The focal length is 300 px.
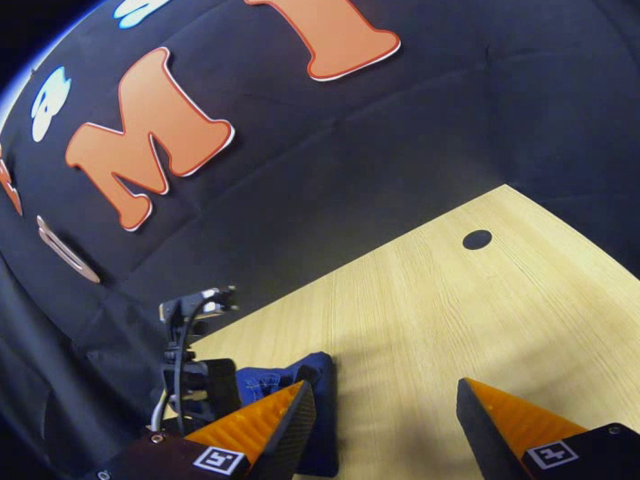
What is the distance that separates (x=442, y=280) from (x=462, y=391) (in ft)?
1.038

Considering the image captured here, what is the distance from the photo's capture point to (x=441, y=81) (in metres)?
0.405

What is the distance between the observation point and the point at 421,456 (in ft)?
0.679

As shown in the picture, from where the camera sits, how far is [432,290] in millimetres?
411

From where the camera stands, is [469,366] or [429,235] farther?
[429,235]

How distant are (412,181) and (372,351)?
0.355 m

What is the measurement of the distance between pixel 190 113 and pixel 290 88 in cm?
18.3

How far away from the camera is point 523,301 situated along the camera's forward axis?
28.9 centimetres

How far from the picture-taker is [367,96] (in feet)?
1.419

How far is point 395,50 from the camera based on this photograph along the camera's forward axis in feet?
1.241

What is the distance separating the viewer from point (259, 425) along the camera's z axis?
97 millimetres

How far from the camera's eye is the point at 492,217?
45.7 cm

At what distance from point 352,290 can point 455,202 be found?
29.3 centimetres

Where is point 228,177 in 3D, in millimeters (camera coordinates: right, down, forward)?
(-174, -134, 517)

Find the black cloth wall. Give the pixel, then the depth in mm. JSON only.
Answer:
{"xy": [520, 95], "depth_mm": 375}

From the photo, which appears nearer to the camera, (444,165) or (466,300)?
(466,300)

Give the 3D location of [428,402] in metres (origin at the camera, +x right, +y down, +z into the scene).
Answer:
(0.115, 0.207, 0.261)

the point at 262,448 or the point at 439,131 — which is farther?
the point at 439,131
